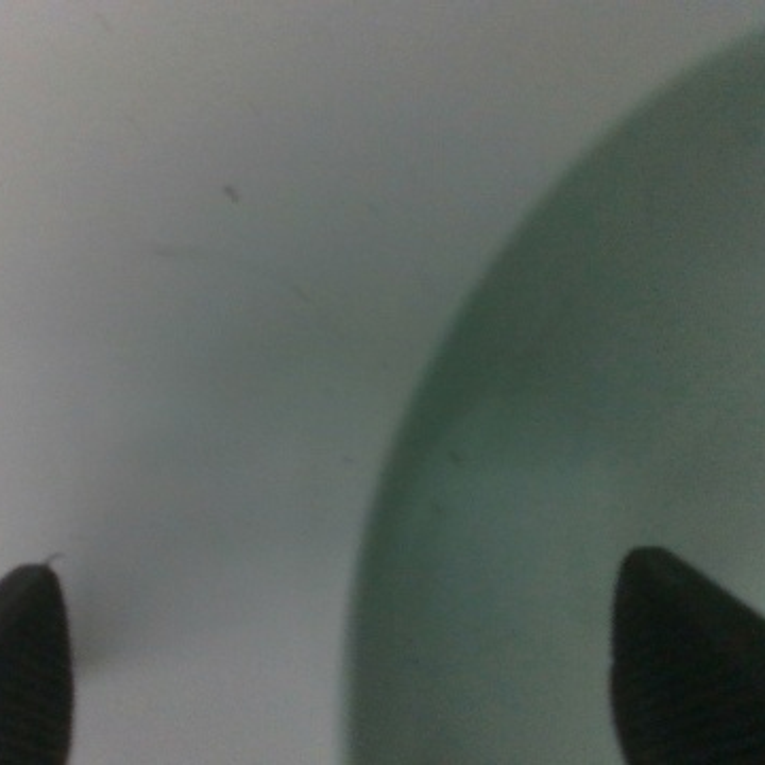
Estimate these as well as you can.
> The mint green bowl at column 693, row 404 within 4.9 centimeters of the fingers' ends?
No.
